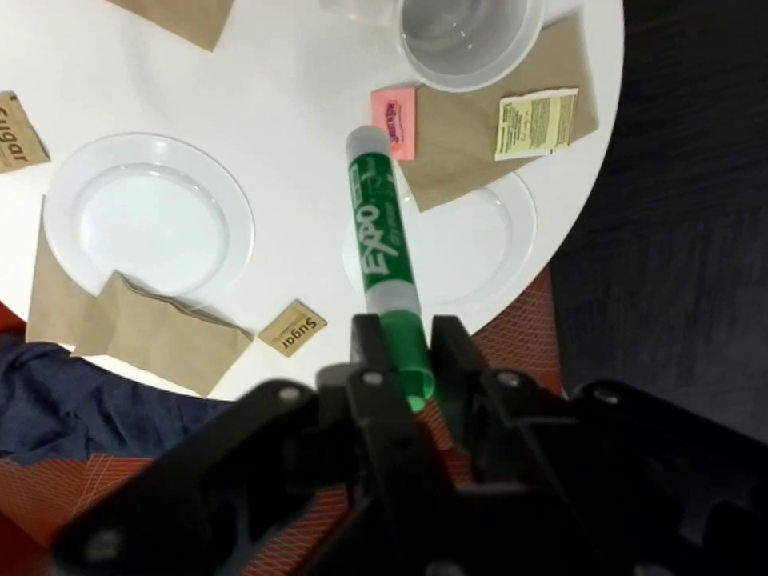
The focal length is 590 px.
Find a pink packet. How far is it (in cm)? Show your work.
Location: (394, 98)
Edges: (372, 123), (414, 123)
Size in the image = 414 − 372 = 42 px
True size ≈ 3.5 cm
Depth = focal length × true size / size in the image = 590 × 3.5 / 42 = 49.2 cm
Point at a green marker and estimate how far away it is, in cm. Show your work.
Location: (387, 277)
Edges: (361, 274), (410, 265)
Size in the image = √((410 − 361)² + (274 − 265)²) = 50 px
True size ≈ 1.6 cm
Depth = focal length × true size / size in the image = 590 × 1.6 / 50 = 18.9 cm
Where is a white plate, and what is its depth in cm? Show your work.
Location: (146, 202)
Edges: (45, 204), (253, 230)
Size in the image = √((253 − 45)² + (230 − 204)²) = 210 px
True size ≈ 18.4 cm
Depth = focal length × true size / size in the image = 590 × 18.4 / 210 = 51.7 cm
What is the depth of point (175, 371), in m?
0.638
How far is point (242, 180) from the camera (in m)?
0.517
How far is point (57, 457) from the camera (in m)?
1.086
